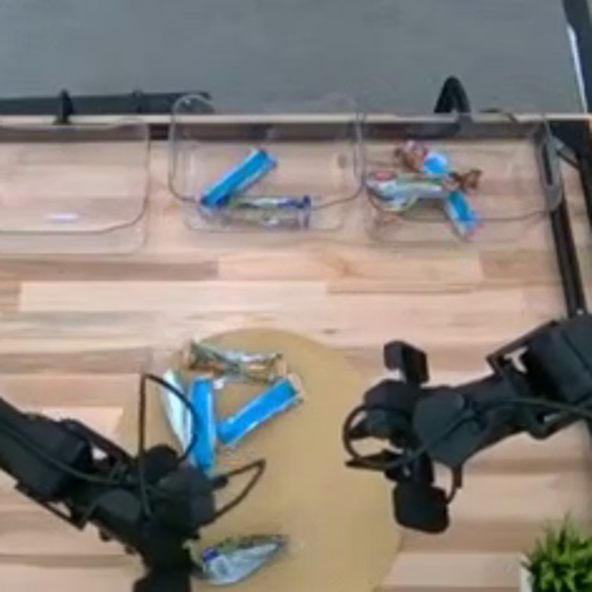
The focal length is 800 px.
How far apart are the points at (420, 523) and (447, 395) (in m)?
0.144
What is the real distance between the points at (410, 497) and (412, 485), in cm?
1.2
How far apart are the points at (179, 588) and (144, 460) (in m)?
0.158
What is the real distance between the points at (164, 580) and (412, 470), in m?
0.270
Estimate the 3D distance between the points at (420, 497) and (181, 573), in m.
0.255
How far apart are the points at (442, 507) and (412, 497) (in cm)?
3.9
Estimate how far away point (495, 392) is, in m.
0.651
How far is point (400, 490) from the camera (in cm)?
73.9
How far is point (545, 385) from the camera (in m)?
0.680
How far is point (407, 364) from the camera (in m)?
0.800
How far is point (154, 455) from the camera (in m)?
0.901
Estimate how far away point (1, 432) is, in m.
0.704
